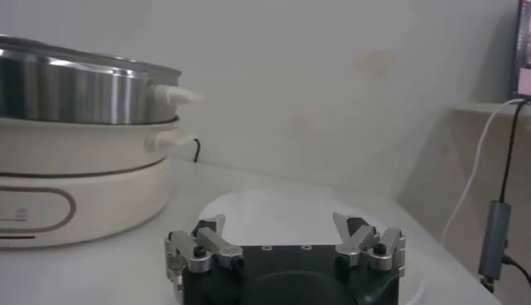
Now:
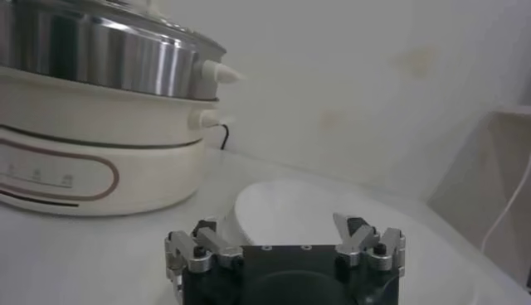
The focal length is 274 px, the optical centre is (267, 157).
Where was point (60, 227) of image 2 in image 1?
[21, 259]
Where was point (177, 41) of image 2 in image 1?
[128, 71]
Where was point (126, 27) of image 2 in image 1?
[75, 64]
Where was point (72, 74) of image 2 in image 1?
[22, 112]
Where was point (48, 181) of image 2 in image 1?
[4, 215]
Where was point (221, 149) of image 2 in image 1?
[194, 161]
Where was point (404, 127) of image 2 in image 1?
[368, 129]
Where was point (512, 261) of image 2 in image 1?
[474, 248]
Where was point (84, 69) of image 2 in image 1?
[34, 106]
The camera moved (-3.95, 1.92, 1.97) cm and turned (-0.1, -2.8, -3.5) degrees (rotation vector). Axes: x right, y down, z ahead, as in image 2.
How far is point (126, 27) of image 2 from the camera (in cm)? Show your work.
Match in image 1: (75, 64)
Lens distortion: small
With the camera's turn undone = (75, 64) rotated by (0.1, 2.8, 3.5) degrees = (100, 56)
Shift in y = 56 - 27 = 29 px
Pixels from centre = 56 - 157 = -101 px
Depth = (focal length * move down - pixels from centre * move ahead) / shift = (274 * 1.92 - (-101) * 1.97) / 29 = (526.08 - (-198.97)) / 29 = 725.05 / 29 = 25.0 cm
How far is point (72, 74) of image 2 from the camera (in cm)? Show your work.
Match in image 1: (22, 112)
Lens distortion: small
With the camera's turn undone = (22, 112) rotated by (0.1, 2.8, 3.5) degrees = (48, 99)
Shift in y = 99 - 74 = 25 px
Pixels from centre = 99 - 157 = -58 px
Depth = (focal length * move down - pixels from centre * move ahead) / shift = (274 * 1.92 - (-58) * 1.97) / 25 = (526.08 - (-114.26)) / 25 = 640.34 / 25 = 25.6 cm
